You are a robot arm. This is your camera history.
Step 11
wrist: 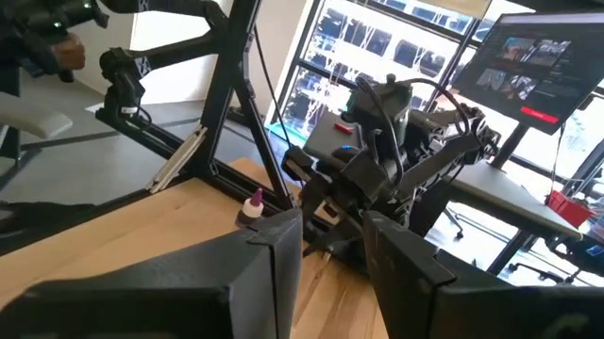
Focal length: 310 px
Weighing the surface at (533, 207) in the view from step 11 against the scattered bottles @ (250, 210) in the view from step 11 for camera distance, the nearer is the scattered bottles @ (250, 210) in the view from step 11.
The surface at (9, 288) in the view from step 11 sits thirty-one centimetres from the camera.
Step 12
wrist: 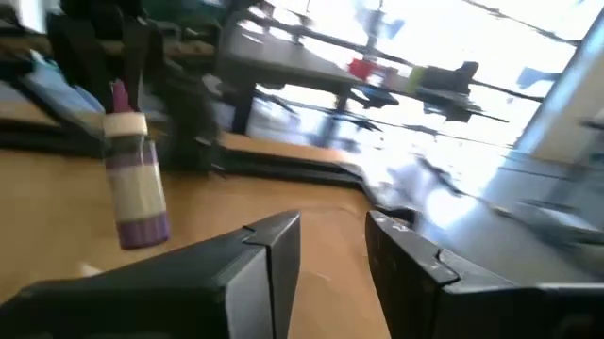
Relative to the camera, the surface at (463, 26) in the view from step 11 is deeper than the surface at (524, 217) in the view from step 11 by two hundred fifteen centimetres.
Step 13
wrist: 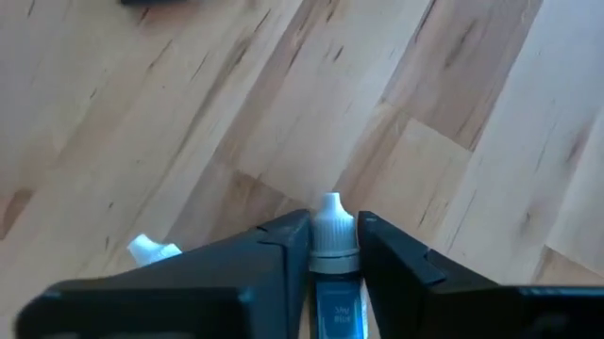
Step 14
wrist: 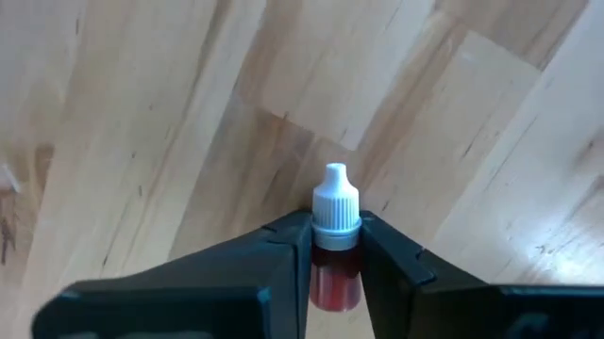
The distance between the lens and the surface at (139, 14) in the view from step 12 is twenty-six centimetres.
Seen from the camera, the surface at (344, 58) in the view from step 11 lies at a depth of three hundred thirty-five centimetres.
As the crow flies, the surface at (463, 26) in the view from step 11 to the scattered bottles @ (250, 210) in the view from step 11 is three hundred thirty-two centimetres.
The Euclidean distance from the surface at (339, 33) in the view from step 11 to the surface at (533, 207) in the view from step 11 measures two hundred ninety-one centimetres.
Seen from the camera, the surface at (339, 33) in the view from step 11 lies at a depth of three hundred twenty-eight centimetres.
